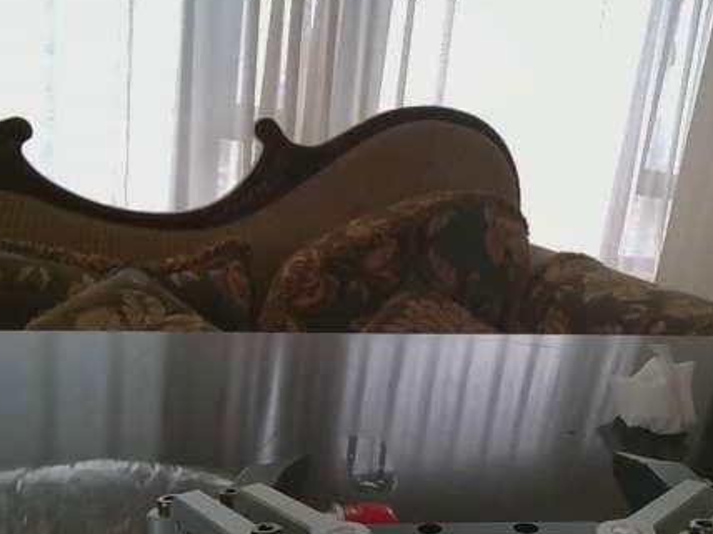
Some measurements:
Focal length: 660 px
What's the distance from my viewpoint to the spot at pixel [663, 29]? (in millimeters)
2788
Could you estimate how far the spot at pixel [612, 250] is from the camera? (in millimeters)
2928
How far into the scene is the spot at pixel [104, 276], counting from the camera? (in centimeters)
142.9
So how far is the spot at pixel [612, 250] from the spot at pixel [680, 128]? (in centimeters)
64.4
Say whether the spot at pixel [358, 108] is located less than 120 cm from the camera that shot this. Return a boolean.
false
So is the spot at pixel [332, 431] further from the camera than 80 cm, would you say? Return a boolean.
false
